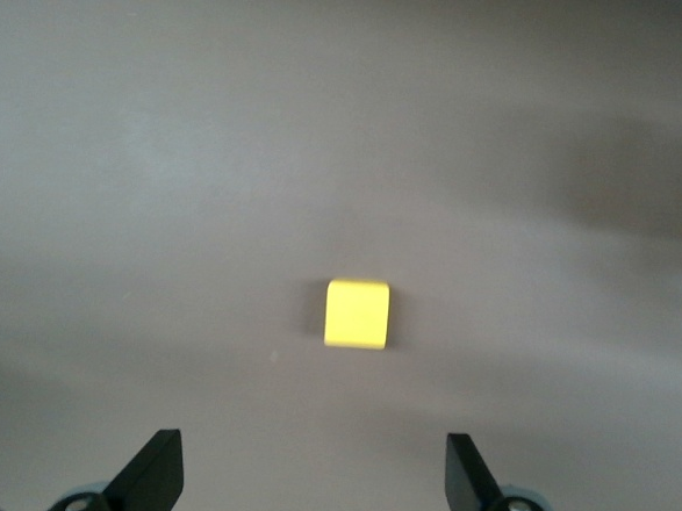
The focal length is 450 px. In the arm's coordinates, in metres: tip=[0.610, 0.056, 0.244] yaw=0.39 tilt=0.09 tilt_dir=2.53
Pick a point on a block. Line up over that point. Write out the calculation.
Block: pixel (357, 314)
Where the gripper would land: (345, 344)
Error right in the image ≈ 0.010 m
Error up in the image ≈ 0.025 m
Image right, in the arm's axes = (cos(yaw), sin(yaw)) = (cos(0.39), sin(0.39)) = (0.925, 0.380)
Image up, in the arm's axes = (-sin(yaw), cos(yaw)) = (-0.380, 0.925)
Move = error right × image right + error up × image up = 0.010 × (0.925, 0.380) + 0.025 × (-0.380, 0.925) = (0.000, 0.027) m
Goal = tip + move = (0.610, 0.056) + (0.000, 0.027) = (0.610, 0.083) m
Length of the move = √(0.000² + 0.027²) = 0.027 m
Lined up already (within 0.02 m)? 0.027 ≥ 0.02, so no
